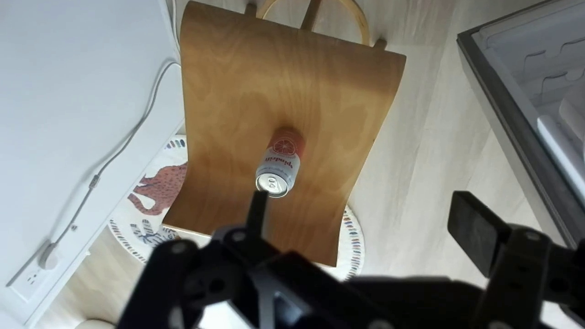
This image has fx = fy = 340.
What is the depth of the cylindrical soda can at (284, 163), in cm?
56.4
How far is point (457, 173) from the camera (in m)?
1.371
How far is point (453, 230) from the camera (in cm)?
15.4
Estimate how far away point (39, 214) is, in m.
0.708
